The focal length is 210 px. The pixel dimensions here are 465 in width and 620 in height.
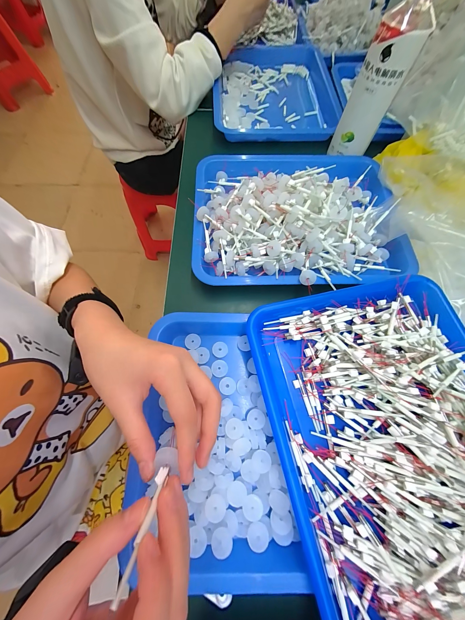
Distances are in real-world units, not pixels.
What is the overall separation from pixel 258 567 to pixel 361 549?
9.3 cm

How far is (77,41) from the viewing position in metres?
0.44

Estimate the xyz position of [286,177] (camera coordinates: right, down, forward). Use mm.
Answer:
(76, -185, 301)

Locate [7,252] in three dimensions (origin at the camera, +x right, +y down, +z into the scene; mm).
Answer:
(-235, -60, 224)

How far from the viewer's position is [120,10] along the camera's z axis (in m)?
0.36

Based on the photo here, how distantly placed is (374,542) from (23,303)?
0.40 m

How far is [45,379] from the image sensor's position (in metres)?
0.23

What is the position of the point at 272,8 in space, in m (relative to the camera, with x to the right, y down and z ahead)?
(0.113, -0.851, 0.606)

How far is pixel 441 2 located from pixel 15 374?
1168 millimetres

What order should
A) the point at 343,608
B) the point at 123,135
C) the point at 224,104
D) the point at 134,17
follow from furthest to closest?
the point at 123,135, the point at 224,104, the point at 134,17, the point at 343,608

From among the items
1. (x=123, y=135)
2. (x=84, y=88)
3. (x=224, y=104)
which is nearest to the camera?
(x=224, y=104)

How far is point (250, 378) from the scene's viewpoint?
272mm

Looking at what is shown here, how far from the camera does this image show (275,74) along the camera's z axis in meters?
0.55

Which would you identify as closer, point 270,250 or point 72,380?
point 72,380

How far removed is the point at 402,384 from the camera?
227mm

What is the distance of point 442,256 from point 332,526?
0.33 metres

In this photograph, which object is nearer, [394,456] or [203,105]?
[394,456]

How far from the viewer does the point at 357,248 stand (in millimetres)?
326

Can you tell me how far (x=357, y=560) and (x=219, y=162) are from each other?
542mm

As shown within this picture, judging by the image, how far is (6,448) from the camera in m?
0.20

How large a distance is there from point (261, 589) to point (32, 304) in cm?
35.4

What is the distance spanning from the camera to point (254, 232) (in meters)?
0.31

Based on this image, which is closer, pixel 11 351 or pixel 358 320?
pixel 11 351
